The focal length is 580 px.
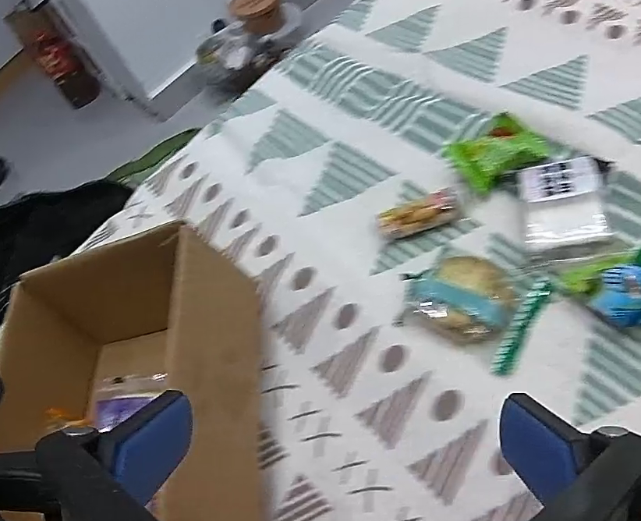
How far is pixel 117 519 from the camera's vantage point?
6.6 centimetres

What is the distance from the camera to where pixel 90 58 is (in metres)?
1.678

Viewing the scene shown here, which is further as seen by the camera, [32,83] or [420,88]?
[32,83]

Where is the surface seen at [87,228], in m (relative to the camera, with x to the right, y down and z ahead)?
(-0.453, -0.061, 1.070)

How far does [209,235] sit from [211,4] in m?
1.189

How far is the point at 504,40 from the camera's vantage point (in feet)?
1.526

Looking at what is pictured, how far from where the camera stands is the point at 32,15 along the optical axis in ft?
5.548

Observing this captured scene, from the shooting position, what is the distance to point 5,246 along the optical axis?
1.049 m

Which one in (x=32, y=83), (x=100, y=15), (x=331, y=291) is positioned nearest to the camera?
(x=331, y=291)

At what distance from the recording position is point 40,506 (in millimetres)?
81

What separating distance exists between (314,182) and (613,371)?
0.269 m

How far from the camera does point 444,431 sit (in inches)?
11.67

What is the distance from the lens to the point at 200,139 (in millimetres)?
560

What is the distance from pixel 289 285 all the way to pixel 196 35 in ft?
4.140

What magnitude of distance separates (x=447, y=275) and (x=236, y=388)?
0.451 ft

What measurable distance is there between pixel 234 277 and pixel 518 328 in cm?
17.1

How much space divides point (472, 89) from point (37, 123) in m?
1.835

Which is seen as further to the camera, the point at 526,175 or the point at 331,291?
the point at 331,291

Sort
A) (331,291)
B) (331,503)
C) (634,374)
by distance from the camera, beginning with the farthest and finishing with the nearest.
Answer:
(331,291) > (331,503) > (634,374)

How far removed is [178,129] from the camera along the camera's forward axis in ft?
4.766

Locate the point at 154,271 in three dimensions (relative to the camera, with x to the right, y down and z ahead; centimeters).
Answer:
(-10.8, 0.7, 37.0)

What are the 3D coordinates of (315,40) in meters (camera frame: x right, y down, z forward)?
(-0.006, -0.226, 0.573)

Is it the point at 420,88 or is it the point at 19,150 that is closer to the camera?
the point at 420,88
